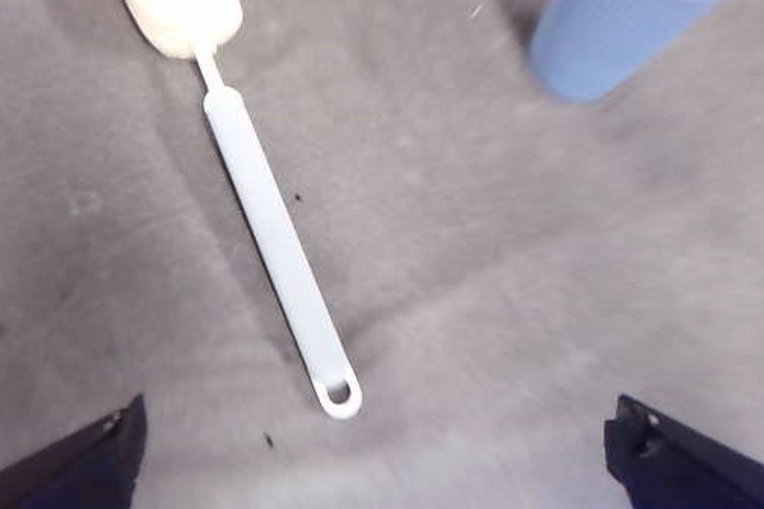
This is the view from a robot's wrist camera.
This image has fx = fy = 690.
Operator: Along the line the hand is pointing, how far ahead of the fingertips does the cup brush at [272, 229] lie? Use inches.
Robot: I'd say 8.0 in.
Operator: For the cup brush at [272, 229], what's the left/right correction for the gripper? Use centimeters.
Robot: About 5.2 cm left.
